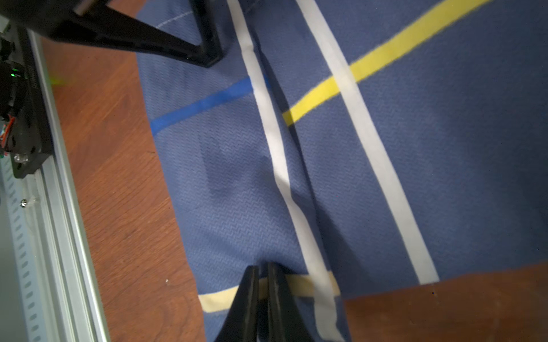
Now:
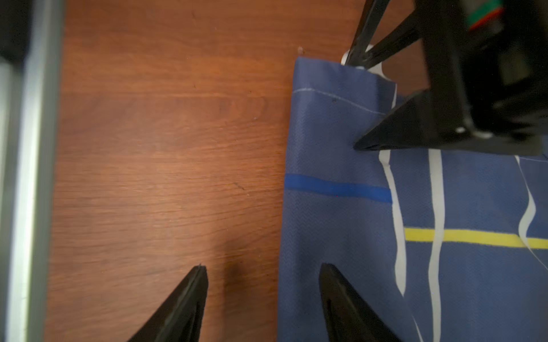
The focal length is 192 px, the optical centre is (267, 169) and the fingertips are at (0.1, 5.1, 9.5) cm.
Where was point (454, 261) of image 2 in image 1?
[386, 96]
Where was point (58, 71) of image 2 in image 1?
[64, 144]
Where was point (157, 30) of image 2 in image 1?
[86, 86]
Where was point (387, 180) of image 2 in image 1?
[246, 67]
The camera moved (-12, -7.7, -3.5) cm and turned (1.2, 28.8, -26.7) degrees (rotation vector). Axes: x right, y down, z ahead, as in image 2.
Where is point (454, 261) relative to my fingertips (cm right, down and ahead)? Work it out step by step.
In image 1: (386, 96)
Lens distortion: small
With the camera's turn undone = (386, 96) rotated by (-1.2, -28.8, 26.7) degrees = (294, 143)
Shift in x = 294 - 454 = -160 px
Pixels from centre = 294 - 267 = 27 px
Depth = (focal length · move right - pixels from centre · move ahead) / shift = (192 · (-12) - 27 · (-3.5)) / (-160) = (-2304 - (-94.5)) / (-160) = -2209.5 / (-160) = 13.8 cm
Right of the camera ≈ 13.5 cm
Down from the camera ≈ 6.2 cm
Offset = (right, down, depth) - fingertips = (13.5, 6.2, 13.8) - (0.1, 5.1, 9.5) = (13.4, 1.1, 4.3) cm
Between the fingers? no
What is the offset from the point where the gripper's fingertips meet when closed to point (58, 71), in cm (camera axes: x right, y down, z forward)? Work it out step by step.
In image 1: (64, 144)
Lens distortion: small
With the camera's turn undone = (64, 144) rotated by (-1.2, -28.8, 26.7) degrees = (-310, -145)
Shift in x = -310 - 58 = -368 px
Pixels from centre = -310 - 267 = -577 px
Depth = (focal length · move right - pixels from centre · move ahead) / shift = (192 · (-12) - (-577) · (-3.5)) / (-368) = (-2304 - 2019.5) / (-368) = -4323.5 / (-368) = 11.7 cm
Right of the camera ≈ -12.8 cm
Down from the camera ≈ -5.6 cm
Offset = (right, down, depth) - fingertips = (-12.8, -5.6, 11.7) - (0.1, 5.1, 9.5) = (-12.9, -10.7, 2.2) cm
Between the fingers? no
